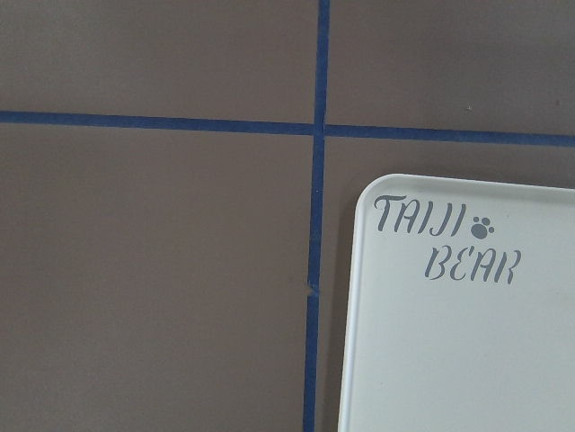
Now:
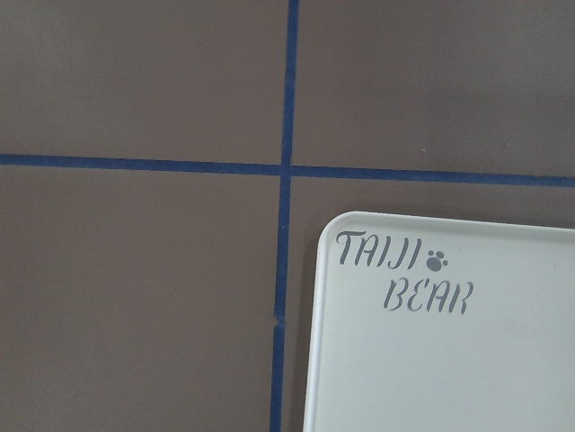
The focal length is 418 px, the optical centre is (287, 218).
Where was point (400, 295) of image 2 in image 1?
[442, 264]
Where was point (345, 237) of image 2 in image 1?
[384, 201]
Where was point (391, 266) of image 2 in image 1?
[433, 233]
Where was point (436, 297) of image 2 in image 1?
[481, 266]
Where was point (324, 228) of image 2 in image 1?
[362, 191]
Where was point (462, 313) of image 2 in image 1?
[508, 283]
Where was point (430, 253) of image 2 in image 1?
[475, 219]
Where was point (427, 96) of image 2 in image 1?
[474, 48]
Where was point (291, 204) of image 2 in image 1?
[326, 167]
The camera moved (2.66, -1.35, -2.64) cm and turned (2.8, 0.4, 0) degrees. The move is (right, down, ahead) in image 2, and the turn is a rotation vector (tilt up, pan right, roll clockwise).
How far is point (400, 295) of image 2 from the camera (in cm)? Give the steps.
Same point in image 1: (442, 264)
Lens distortion: small
With the camera's turn undone = (442, 264) rotated by (-2.8, -0.4, 0) degrees = (440, 285)
Parallax in x = 440 - 400 = 40 px
Pixels from centre = 440 - 287 = 153 px
Depth = (focal length * move right - pixels from centre * move ahead) / parallax = (418 * 2.66 - 153 * (-2.64)) / 40 = (1111.88 - (-403.92)) / 40 = 1515.8 / 40 = 37.9 cm
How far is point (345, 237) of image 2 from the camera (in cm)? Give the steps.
Same point in image 1: (384, 201)
Lens distortion: small
With the camera's turn undone = (384, 201) rotated by (-2.8, -0.4, 0) degrees = (381, 221)
Parallax in x = 381 - 345 = 36 px
Pixels from centre = 381 - 287 = 94 px
Depth = (focal length * move right - pixels from centre * move ahead) / parallax = (418 * 2.66 - 94 * (-2.64)) / 36 = (1111.88 - (-248.16)) / 36 = 1360.04 / 36 = 37.8 cm
